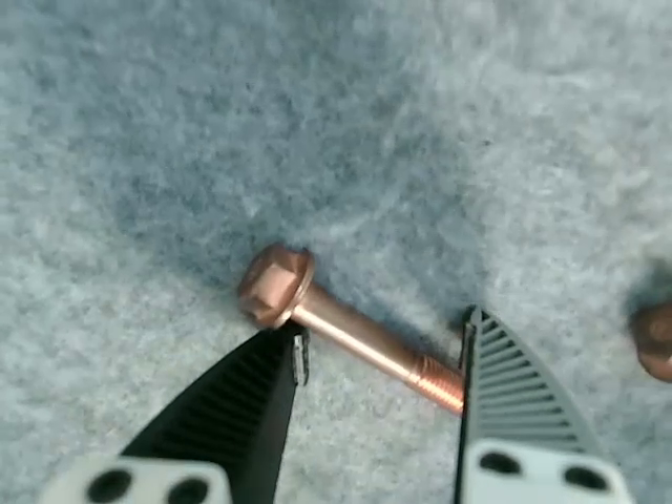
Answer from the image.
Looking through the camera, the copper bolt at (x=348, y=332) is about 4.7 inches away.
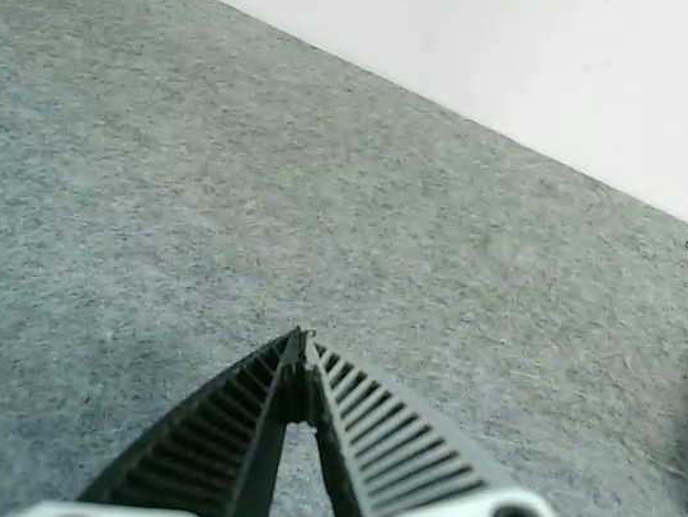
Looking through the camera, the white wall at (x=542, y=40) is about 16.0 inches away.
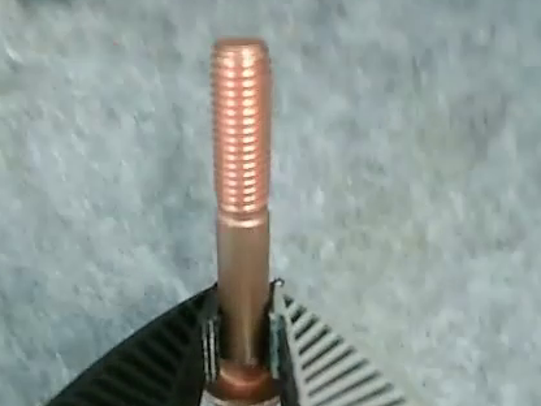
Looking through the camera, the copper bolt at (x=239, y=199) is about 4.1 inches away.
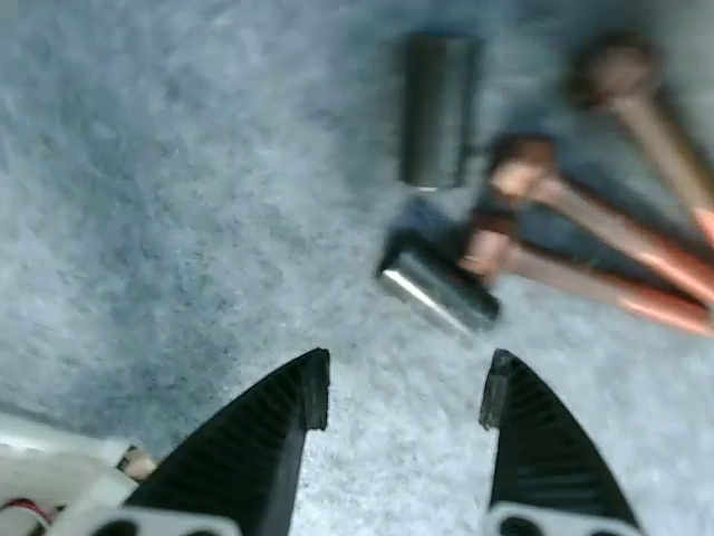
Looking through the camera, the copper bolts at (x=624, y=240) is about 5.2 inches away.
